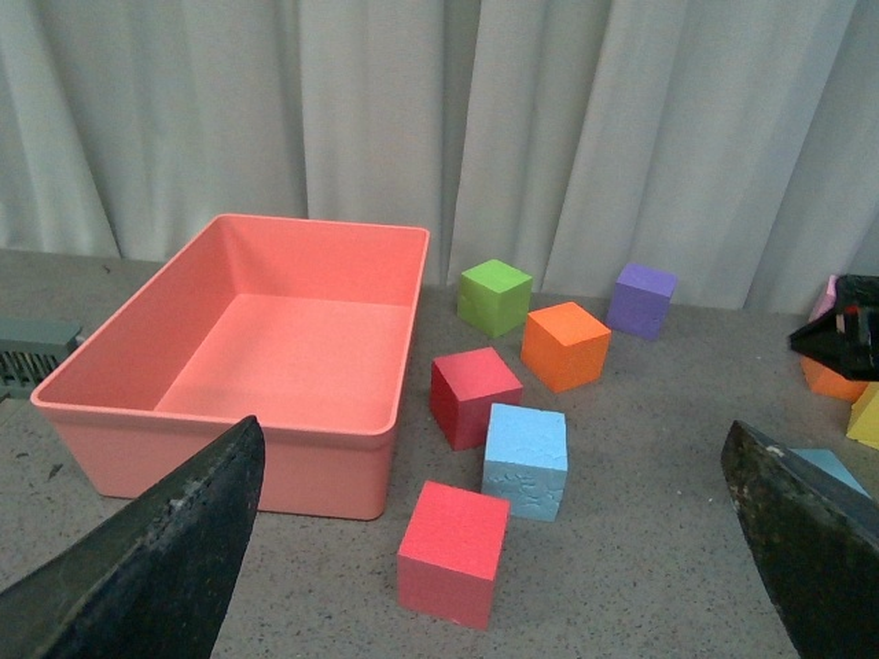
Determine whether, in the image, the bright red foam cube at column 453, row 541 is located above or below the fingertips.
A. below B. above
A
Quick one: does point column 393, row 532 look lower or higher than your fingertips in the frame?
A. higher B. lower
B
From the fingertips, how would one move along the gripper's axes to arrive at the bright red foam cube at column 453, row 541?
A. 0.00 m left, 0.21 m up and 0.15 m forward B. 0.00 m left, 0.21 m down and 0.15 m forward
B
